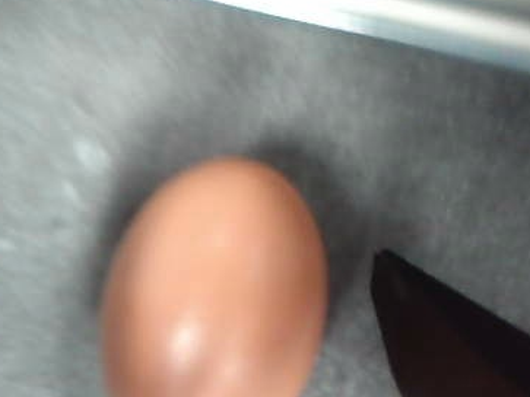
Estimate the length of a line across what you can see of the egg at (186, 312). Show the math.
True span: about 4.5 cm
Opposite edges: (100, 312), (326, 312)
Span in the image = 326 - 100 = 226 px
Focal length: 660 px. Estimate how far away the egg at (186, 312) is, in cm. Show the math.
Distance = focal length * true span / span in the image = 660 * 4.5 / 226 = 13.1 cm
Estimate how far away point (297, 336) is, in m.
0.123
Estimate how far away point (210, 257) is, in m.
0.123
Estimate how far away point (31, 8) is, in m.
0.179
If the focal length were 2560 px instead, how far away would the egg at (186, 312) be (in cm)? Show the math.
Distance = focal length * true span / span in the image = 2560 * 4.5 / 226 = 51.0 cm
